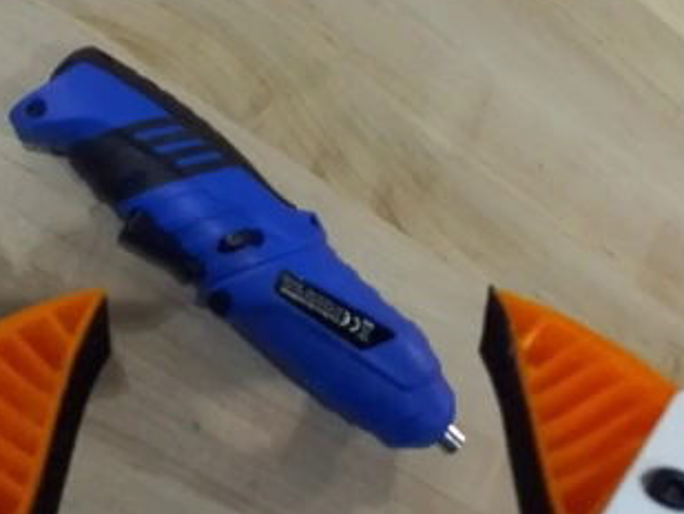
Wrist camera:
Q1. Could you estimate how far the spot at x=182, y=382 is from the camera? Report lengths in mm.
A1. 297 mm

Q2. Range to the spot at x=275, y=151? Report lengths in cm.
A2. 31.7 cm

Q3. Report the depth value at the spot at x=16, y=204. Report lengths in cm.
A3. 27.7 cm

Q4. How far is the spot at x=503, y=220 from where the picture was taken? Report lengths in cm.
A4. 35.5 cm

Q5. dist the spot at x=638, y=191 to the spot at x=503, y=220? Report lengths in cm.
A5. 7.3 cm

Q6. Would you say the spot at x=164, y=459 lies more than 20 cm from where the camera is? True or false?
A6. true

